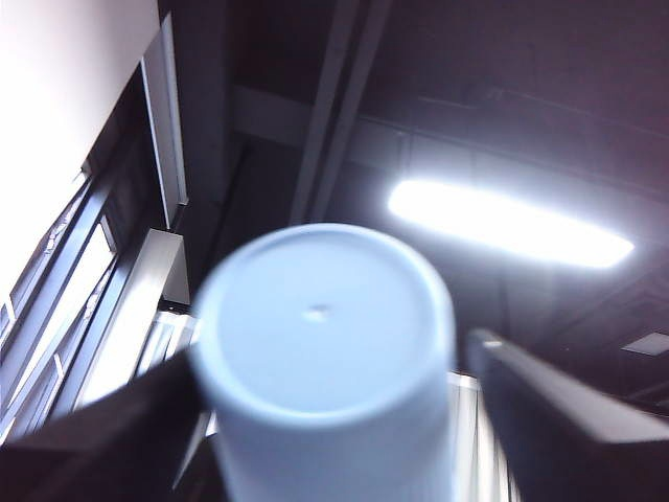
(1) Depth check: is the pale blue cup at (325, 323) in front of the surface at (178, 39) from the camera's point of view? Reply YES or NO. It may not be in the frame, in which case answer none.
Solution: YES
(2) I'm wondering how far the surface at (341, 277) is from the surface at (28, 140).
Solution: around 174.9 centimetres
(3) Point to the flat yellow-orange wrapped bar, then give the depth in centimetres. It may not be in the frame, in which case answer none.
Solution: none
